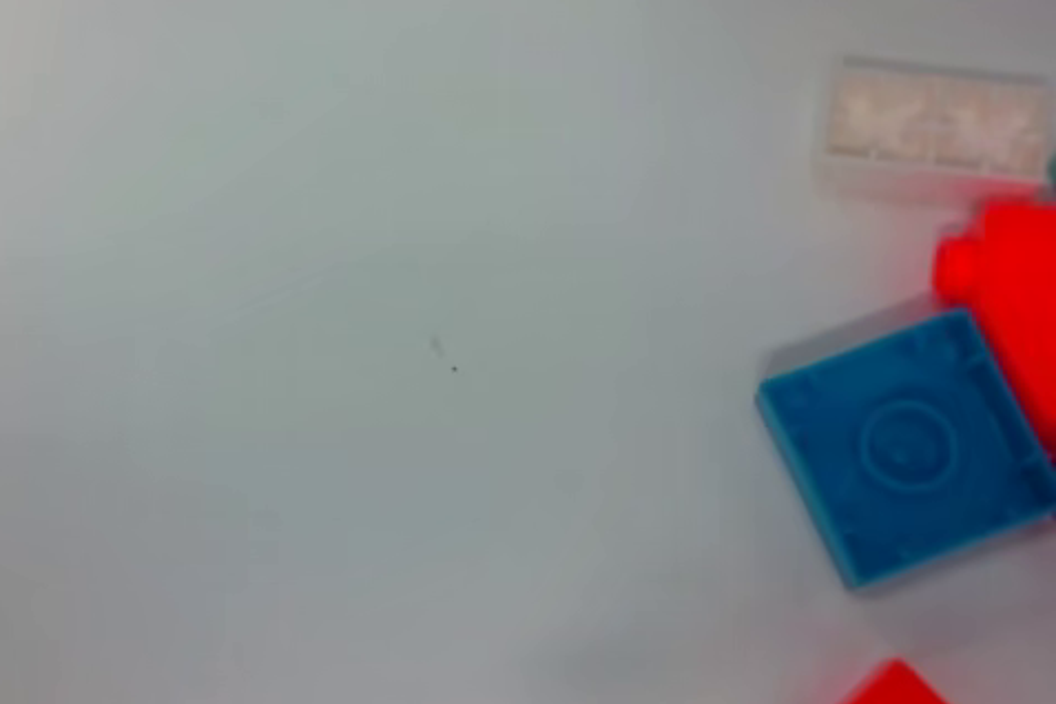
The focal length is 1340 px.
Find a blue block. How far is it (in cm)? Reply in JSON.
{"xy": [915, 459], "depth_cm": 19.3}
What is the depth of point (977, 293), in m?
0.20
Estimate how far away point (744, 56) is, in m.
0.22
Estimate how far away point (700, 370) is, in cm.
20.6
